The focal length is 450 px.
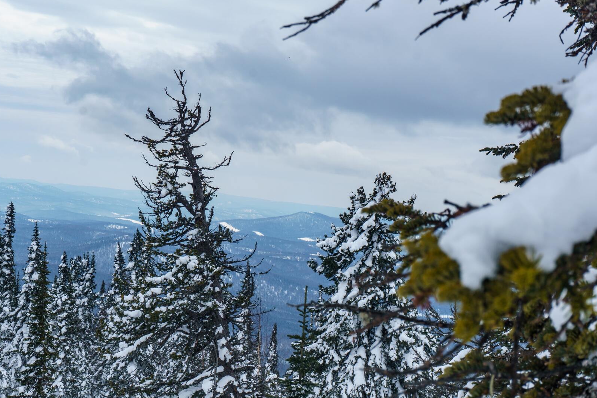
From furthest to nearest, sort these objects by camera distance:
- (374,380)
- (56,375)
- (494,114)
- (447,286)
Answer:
(56,375) → (374,380) → (494,114) → (447,286)

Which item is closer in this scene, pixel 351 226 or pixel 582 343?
pixel 582 343

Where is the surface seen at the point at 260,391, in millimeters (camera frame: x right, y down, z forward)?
(-1159, 5890, 13575)

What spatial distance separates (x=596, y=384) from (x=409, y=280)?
131 cm

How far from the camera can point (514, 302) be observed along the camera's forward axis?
165cm

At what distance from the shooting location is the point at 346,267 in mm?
17519

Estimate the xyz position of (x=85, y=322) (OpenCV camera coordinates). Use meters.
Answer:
(-23.26, 13.56, 49.09)

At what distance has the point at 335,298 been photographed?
14541mm

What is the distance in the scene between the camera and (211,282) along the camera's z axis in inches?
518

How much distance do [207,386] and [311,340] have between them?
6285 millimetres

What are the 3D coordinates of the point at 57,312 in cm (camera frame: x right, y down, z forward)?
(-2091, 990, 3906)

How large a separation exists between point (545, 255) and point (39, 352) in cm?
2766

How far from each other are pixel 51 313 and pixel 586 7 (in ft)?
94.2

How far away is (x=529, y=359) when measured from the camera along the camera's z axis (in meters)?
2.58

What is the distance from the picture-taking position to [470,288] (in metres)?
1.43

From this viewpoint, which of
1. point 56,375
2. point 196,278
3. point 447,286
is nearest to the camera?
point 447,286

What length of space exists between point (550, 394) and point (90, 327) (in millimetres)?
54919

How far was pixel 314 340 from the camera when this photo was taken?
1793 centimetres

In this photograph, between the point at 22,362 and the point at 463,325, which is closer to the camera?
the point at 463,325

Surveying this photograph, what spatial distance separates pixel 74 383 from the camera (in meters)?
39.9

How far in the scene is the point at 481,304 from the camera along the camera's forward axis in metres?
1.39

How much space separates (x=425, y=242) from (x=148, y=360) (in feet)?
50.9
